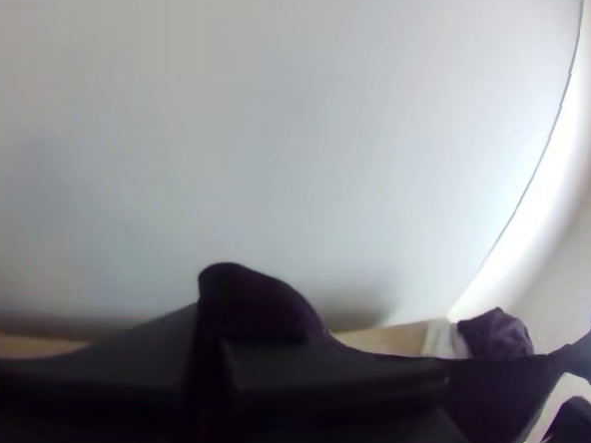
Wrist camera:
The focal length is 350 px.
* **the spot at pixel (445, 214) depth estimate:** 85.6 cm
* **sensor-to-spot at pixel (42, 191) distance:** 41.5 cm
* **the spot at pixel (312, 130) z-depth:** 55.6 cm
